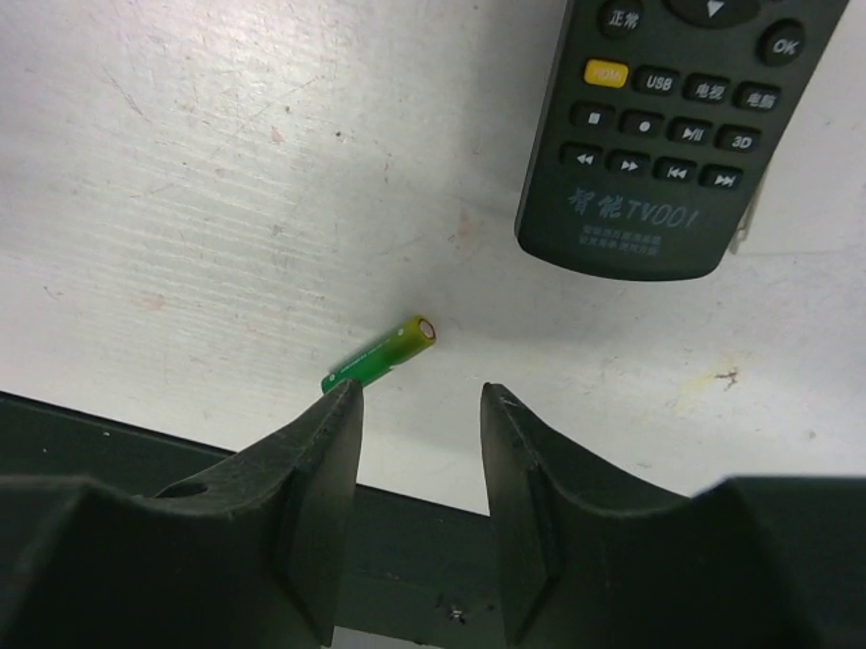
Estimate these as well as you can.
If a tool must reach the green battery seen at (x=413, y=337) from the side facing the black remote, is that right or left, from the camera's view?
right

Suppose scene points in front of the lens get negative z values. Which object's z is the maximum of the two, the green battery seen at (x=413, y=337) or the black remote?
the black remote

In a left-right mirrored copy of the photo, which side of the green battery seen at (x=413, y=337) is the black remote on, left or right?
left

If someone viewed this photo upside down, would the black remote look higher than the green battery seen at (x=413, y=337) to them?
no

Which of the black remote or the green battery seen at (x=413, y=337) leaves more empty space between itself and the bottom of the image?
the black remote

